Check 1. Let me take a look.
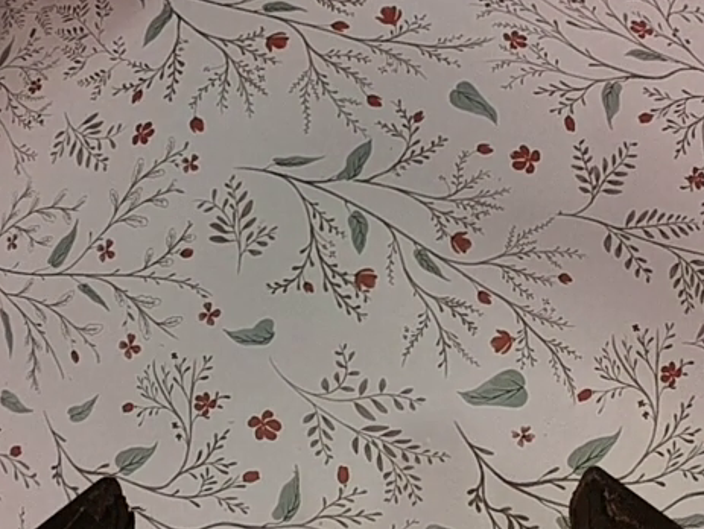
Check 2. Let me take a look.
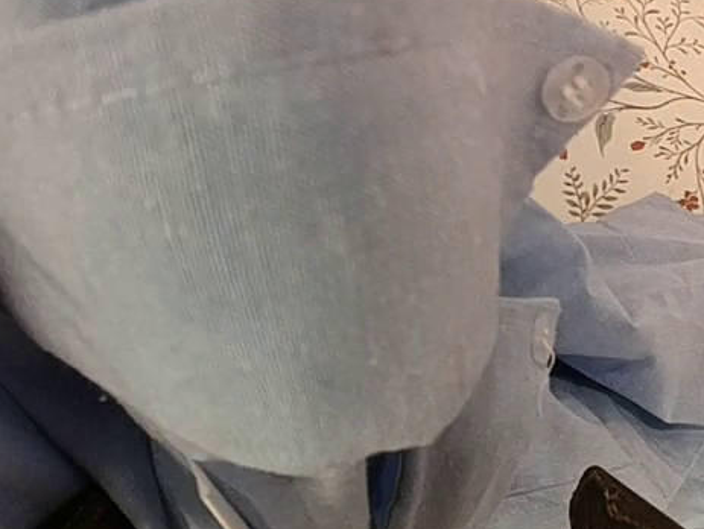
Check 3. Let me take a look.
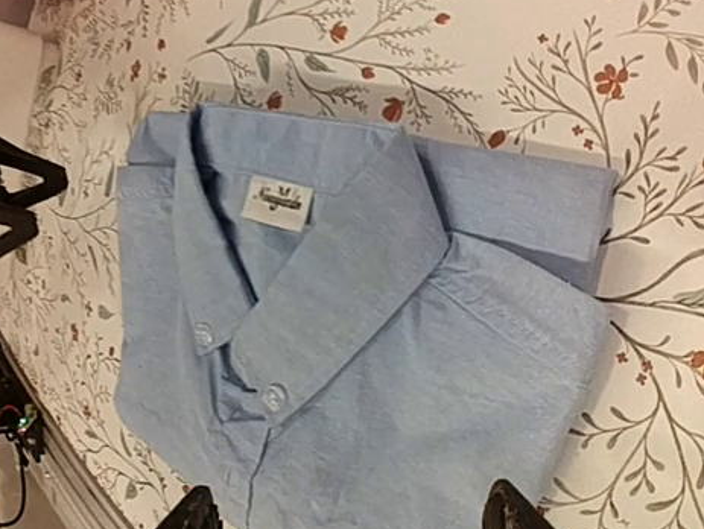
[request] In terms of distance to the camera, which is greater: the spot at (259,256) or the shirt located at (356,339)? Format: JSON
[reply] {"answer": "spot at (259,256)"}
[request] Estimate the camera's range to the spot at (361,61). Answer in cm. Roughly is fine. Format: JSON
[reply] {"answer_cm": 23}
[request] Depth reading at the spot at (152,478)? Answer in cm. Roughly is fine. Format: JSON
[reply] {"answer_cm": 36}
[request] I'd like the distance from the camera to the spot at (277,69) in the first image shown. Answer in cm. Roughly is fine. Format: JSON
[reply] {"answer_cm": 31}
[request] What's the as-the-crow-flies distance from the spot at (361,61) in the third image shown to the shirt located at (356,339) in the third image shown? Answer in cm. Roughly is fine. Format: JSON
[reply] {"answer_cm": 13}
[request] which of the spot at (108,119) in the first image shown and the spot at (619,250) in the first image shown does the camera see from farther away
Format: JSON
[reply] {"answer": "spot at (108,119) in the first image shown"}
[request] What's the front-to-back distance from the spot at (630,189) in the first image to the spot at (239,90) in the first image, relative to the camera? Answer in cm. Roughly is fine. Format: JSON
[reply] {"answer_cm": 5}
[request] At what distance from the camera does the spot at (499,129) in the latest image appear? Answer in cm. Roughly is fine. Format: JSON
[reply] {"answer_cm": 19}
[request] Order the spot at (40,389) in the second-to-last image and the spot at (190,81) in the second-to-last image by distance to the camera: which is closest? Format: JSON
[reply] {"answer": "spot at (190,81) in the second-to-last image"}
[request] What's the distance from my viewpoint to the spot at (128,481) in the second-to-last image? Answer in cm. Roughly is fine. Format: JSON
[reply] {"answer_cm": 8}
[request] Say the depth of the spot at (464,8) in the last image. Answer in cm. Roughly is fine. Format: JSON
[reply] {"answer_cm": 20}
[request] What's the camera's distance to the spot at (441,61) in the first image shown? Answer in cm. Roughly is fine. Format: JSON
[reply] {"answer_cm": 29}
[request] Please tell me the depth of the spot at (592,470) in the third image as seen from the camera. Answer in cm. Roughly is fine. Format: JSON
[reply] {"answer_cm": 17}
